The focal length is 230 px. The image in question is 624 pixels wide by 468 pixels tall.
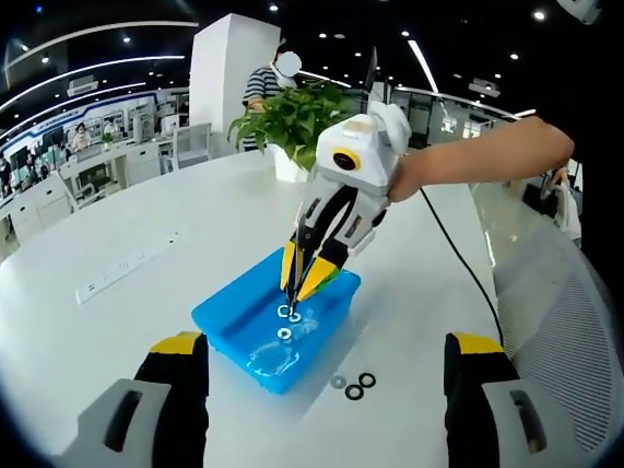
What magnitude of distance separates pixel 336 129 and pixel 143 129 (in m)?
3.389

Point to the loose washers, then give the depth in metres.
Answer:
[354,386], 0.196 metres

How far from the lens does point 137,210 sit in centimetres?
53.5

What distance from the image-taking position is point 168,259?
0.361m

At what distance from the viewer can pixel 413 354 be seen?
0.227 m

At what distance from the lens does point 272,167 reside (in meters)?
0.917

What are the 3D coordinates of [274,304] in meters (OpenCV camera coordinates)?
(-0.050, 0.093, 0.294)

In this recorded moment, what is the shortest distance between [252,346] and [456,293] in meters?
0.314

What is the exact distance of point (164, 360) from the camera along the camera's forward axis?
6.7 cm

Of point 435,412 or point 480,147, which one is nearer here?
point 435,412

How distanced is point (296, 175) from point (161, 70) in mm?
5702

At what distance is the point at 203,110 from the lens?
9.409ft

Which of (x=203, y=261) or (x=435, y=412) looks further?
(x=203, y=261)

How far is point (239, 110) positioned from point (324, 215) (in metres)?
3.338

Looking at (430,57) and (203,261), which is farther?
(430,57)

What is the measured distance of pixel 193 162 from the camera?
2206 mm

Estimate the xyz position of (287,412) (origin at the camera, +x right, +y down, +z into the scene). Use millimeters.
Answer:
(-25, 170, 170)

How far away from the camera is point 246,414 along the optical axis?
0.163m
